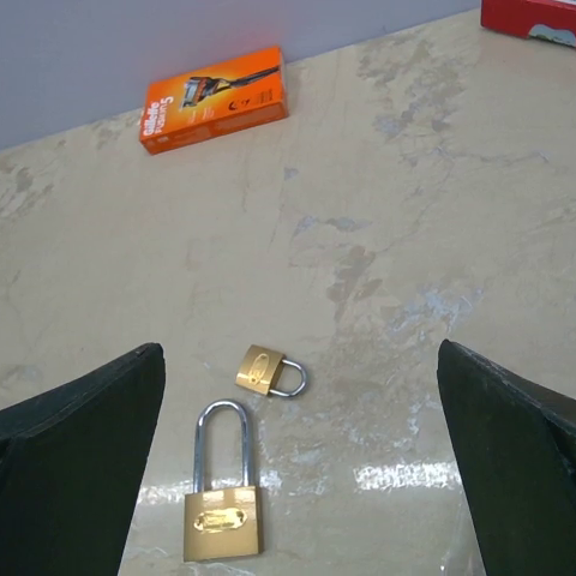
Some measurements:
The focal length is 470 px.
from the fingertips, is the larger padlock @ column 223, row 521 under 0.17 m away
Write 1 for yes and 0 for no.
0
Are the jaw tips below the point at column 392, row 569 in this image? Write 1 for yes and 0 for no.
0.
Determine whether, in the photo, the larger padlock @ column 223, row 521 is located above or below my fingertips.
In the photo, the larger padlock @ column 223, row 521 is below the fingertips.
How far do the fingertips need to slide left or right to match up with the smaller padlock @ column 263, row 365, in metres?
Just about 0.031 m to the left.
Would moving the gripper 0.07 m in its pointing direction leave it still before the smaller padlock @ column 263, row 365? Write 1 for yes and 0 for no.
1
